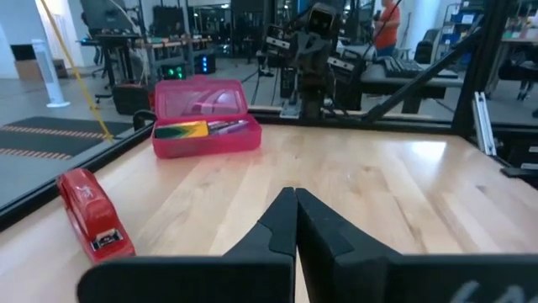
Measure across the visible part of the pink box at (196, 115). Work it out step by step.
Physical size ≈ 20.3 cm
Endpoints: (157, 119), (247, 111)
Size in pixels = √((247 - 157)² + (119 - 111)²) = 90 px
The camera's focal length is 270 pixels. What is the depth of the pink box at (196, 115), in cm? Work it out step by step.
Depth = focal length × physical size / size in pixels = 270 × 20.3 / 90 = 60.9 cm
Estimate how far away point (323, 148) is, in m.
0.563
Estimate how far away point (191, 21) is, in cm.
453.5
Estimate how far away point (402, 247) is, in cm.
30.5
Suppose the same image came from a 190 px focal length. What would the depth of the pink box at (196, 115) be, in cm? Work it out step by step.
Depth = focal length × physical size / size in pixels = 190 × 20.3 / 90 = 42.9 cm
